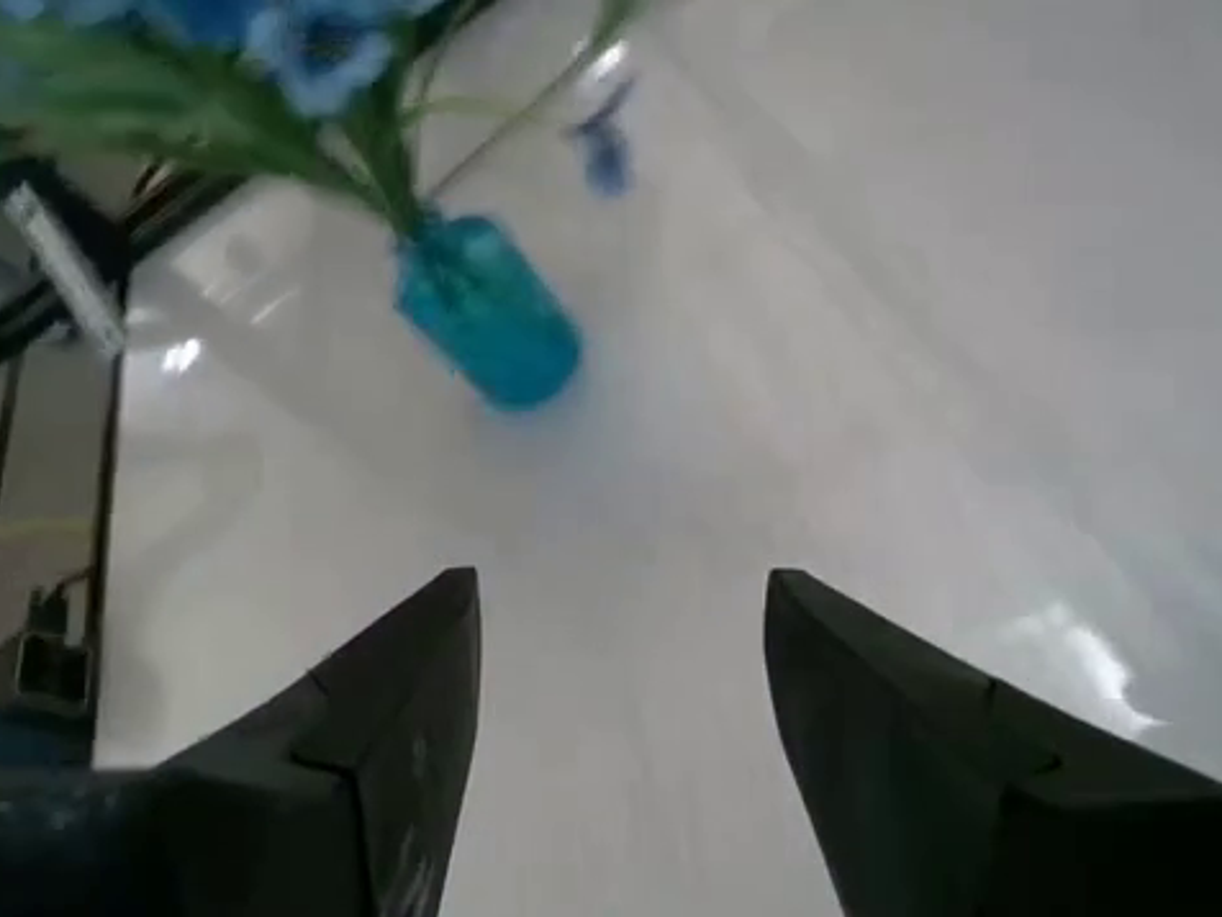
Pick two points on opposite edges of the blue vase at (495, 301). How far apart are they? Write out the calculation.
Real size ≈ 5.7 cm
Opposite edges: (445, 350), (530, 268)
Size in the image = √((530 − 445)² + (350 − 268)²) = 118 px
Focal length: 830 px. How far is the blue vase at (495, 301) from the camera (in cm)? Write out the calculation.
Distance from the camera = focal length × real size ÷ size in the image = 830 × 5.7 ÷ 118 = 40.1 cm
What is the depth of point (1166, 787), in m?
0.06
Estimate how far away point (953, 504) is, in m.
0.32
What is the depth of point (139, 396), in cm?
64.6
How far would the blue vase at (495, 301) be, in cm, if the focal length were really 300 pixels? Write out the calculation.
Distance from the camera = focal length × real size ÷ size in the image = 300 × 5.7 ÷ 118 = 14.5 cm
